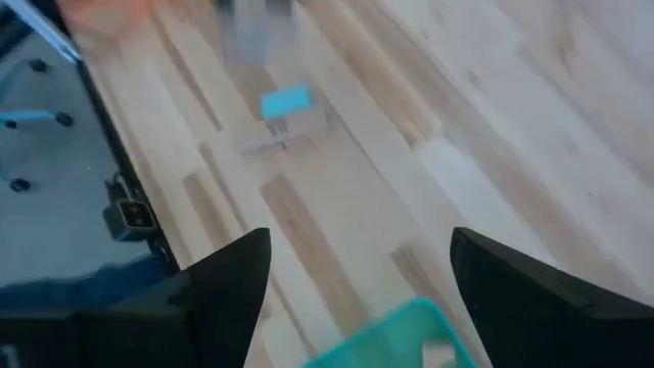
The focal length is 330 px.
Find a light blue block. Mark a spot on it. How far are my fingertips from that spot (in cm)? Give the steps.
Where the fingertips would meet: pixel (362, 242), depth ≈ 10.9 cm
Light blue block: pixel (287, 101), depth ≈ 41.2 cm
Forward = object depth − fingertip depth = 41.2 − 10.9 = 30.3 cm
Right of the fingertips ≈ -6.3 cm
Down from the fingertips ≈ -12.3 cm
Distance = √(forward² + right² + down²) = √(30.3² + (-6.3)² + (-12.3)²) = 33.3 cm
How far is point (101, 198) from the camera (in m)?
1.668
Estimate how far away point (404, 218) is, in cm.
36.4
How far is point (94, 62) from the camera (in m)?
0.533
